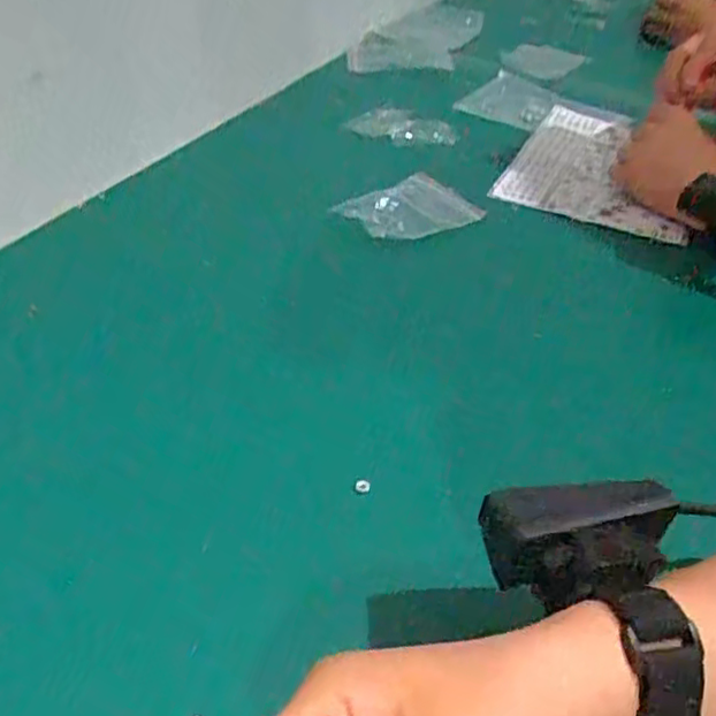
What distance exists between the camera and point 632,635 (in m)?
0.239

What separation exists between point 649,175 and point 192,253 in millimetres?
417

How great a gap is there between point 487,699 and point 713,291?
1.350 ft

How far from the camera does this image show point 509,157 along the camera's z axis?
70.7 cm

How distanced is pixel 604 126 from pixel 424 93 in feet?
0.695

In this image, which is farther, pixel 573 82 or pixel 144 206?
pixel 573 82

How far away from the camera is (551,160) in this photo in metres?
0.710

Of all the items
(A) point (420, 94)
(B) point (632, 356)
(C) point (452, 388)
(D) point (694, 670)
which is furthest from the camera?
(A) point (420, 94)

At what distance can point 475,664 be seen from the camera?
231 millimetres

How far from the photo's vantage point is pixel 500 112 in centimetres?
85.0

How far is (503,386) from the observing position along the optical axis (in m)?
0.614

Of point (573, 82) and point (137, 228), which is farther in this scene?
point (573, 82)

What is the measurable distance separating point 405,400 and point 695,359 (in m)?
0.237

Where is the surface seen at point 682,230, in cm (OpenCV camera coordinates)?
(26.4, -10.4, 59.4)

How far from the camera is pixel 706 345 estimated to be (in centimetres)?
54.8

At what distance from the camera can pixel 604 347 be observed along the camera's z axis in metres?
0.575

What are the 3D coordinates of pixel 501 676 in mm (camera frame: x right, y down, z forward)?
(45, 99, 227)

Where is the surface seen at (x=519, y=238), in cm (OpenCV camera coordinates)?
(13.2, -9.7, 59.4)

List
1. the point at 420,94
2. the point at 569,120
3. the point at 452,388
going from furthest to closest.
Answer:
1. the point at 420,94
2. the point at 569,120
3. the point at 452,388

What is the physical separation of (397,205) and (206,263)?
168 mm

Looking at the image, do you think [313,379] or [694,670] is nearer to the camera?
[694,670]

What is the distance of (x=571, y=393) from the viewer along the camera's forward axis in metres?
0.608

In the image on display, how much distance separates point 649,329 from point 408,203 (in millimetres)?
211
